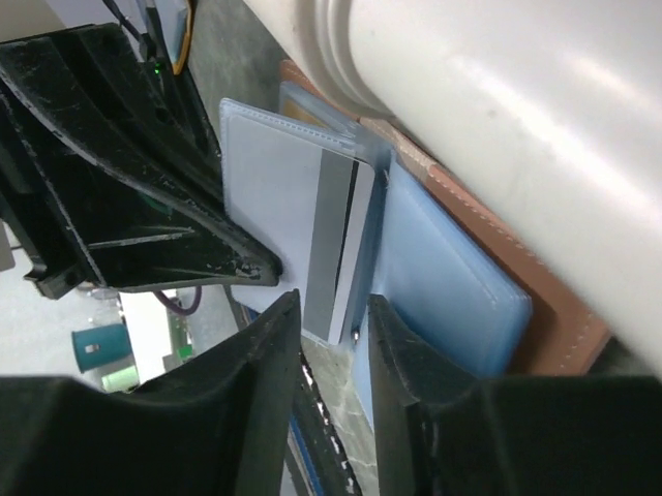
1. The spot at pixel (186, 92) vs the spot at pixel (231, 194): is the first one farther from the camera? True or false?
True
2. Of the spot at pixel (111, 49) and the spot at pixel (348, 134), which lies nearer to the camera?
The spot at pixel (348, 134) is in front.
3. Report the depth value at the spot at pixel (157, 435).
1.9 inches, roughly.
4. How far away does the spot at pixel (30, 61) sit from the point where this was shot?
It's about 6.2 inches away.
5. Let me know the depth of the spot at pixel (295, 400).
Roughly 11.6 inches.
